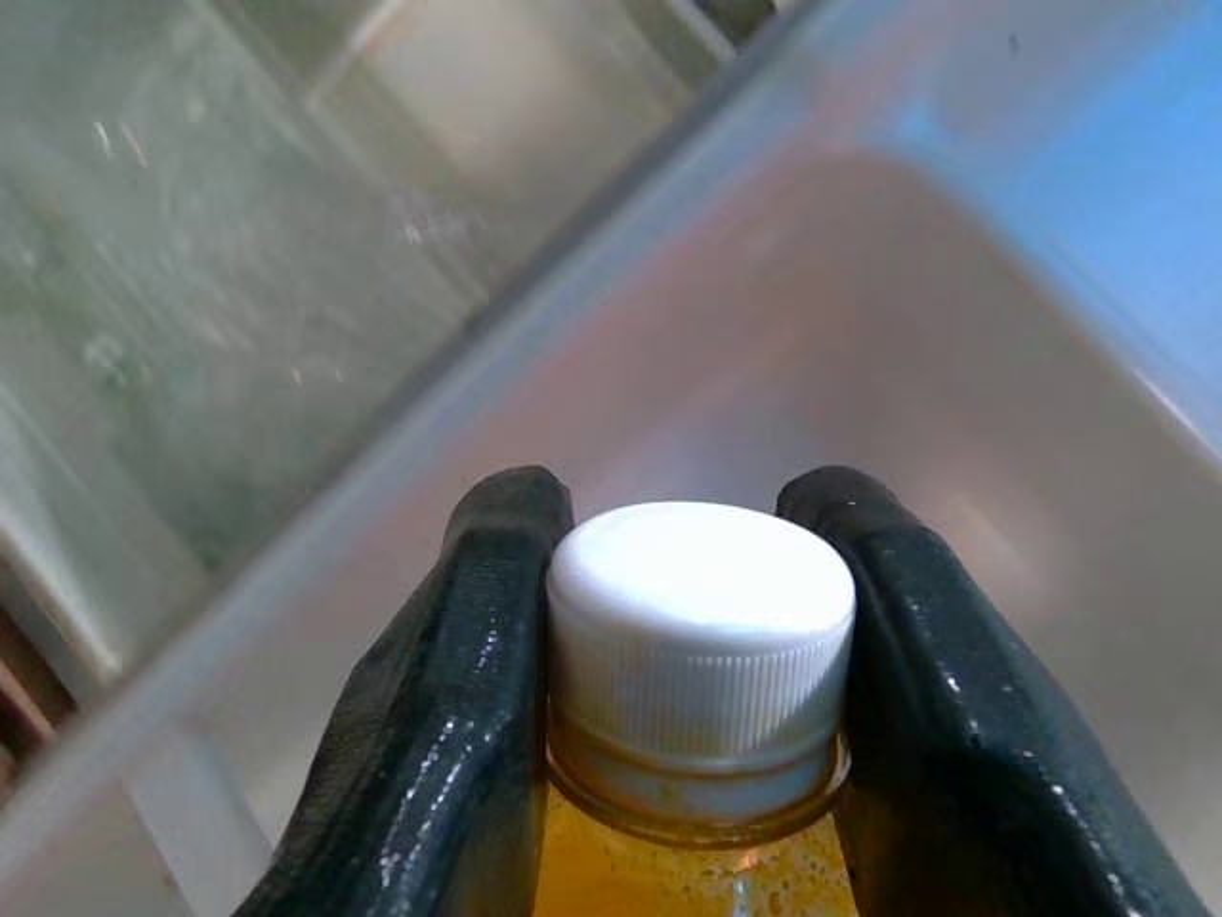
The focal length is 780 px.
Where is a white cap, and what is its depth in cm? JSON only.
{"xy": [701, 621], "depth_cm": 6.4}
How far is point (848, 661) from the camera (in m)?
0.068
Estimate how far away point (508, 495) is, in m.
0.082
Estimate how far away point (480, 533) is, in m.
0.074
